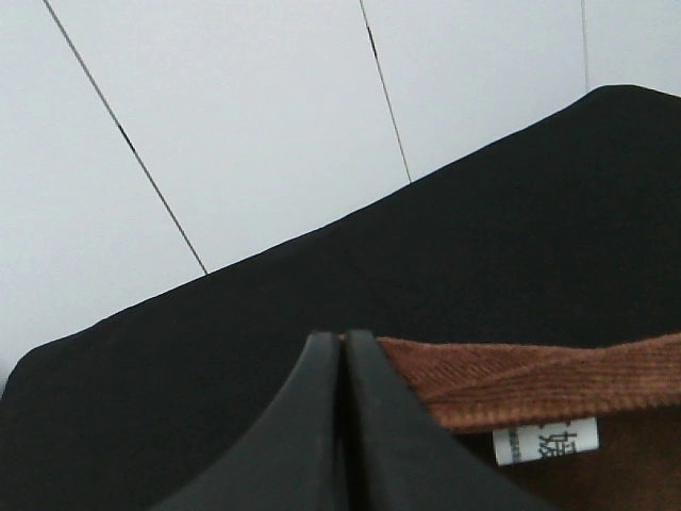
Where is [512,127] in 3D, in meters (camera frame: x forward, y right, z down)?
(1.002, 0.330, -0.199)

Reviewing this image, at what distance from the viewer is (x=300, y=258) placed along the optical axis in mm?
858

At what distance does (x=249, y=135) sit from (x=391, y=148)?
253 millimetres

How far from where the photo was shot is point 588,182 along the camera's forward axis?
0.78 m

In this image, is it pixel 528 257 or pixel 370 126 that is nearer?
pixel 528 257

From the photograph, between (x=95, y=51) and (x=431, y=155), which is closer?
(x=95, y=51)

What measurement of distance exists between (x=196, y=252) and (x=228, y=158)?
16.5 centimetres

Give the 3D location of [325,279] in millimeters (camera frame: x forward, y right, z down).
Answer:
(796, -21, 72)

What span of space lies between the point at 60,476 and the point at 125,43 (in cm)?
53.9

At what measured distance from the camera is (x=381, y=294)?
2.393 feet

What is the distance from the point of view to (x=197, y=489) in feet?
0.21

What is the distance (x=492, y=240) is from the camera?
74.7 centimetres

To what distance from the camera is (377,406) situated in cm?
8.5

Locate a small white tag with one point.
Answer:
[545,439]

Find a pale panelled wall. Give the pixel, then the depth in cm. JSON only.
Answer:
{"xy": [267, 118], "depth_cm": 80.2}

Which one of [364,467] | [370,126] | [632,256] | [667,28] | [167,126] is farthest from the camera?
[667,28]

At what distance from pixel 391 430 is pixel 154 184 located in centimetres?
75.8

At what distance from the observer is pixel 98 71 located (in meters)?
0.69

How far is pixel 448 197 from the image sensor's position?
2.861 ft
